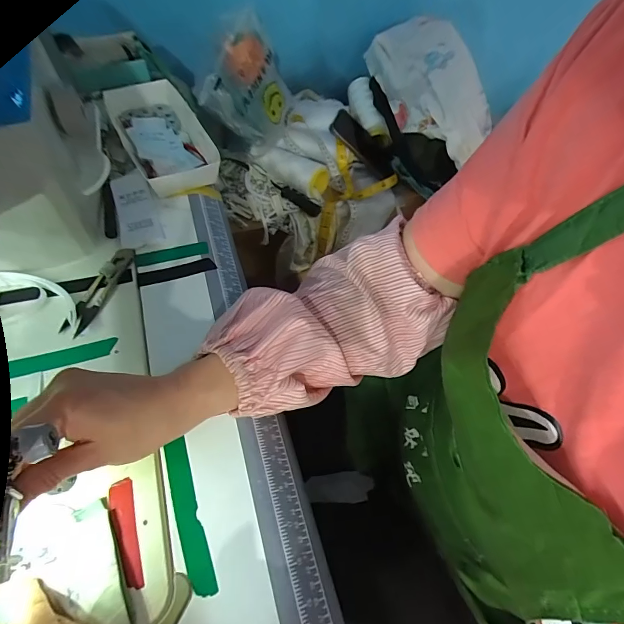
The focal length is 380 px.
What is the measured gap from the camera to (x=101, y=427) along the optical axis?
0.776 ft

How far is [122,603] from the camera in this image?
247mm

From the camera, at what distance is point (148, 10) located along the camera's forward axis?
0.619 m

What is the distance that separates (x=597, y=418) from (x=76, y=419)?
0.285m

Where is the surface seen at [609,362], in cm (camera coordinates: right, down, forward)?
(14.1, 2.4, 17.9)

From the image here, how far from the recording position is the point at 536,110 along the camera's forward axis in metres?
0.208

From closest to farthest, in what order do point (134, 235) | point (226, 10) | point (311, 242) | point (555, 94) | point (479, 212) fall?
point (555, 94)
point (479, 212)
point (134, 235)
point (226, 10)
point (311, 242)

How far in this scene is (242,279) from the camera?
1.404ft

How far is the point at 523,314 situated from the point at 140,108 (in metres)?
0.544

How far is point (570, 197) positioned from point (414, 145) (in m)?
0.588

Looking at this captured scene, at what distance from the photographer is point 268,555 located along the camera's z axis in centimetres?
27.1

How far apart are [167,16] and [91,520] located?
2.345 feet

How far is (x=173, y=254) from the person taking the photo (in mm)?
408

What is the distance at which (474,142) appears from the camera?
63.2 cm

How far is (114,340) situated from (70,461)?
0.139 metres

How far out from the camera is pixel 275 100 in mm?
651

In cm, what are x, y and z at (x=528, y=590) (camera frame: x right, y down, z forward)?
(11.9, 15.4, 20.9)

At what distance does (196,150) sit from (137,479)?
1.303 ft

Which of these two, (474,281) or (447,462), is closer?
(474,281)

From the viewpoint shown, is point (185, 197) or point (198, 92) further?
point (198, 92)

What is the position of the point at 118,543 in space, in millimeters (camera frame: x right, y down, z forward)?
(-138, 166, 270)

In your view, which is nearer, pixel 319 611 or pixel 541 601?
pixel 541 601

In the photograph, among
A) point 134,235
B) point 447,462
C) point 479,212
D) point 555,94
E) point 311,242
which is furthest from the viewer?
point 311,242
